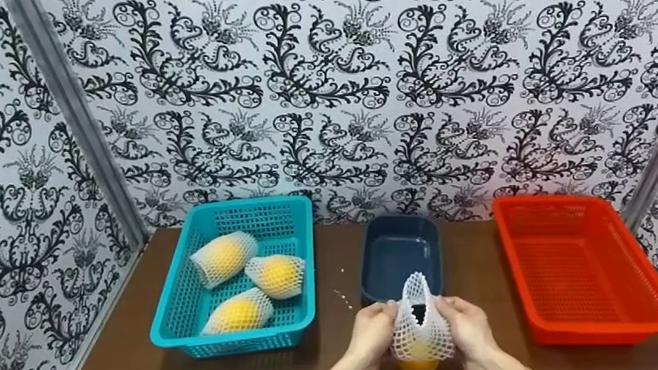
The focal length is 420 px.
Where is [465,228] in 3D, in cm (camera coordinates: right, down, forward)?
(31.3, 10.1, 94.0)

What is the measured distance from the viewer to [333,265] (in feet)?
3.08

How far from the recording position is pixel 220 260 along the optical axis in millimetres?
903

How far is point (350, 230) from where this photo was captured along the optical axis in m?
1.00

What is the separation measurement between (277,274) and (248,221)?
0.642 ft

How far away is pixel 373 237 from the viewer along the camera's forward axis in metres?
0.94

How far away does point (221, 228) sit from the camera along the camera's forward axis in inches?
38.73

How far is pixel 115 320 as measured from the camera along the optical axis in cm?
86.9

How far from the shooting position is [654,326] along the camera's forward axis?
25.03 inches

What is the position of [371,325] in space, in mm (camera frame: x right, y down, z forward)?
(61, 202, 601)

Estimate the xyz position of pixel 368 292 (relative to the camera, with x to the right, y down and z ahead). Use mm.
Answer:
(79, 214, 831)

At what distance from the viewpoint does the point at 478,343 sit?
1.890 ft

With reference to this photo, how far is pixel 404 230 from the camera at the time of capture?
0.94 meters
